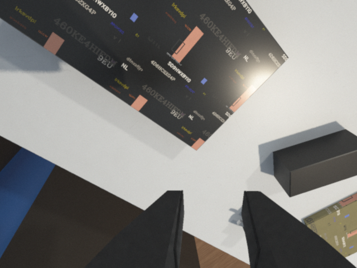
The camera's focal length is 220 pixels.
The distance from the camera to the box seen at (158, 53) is 6 in.
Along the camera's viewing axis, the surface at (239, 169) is 9 in out.
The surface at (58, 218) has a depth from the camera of 23 in.
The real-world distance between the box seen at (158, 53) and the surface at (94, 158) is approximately 5 in.
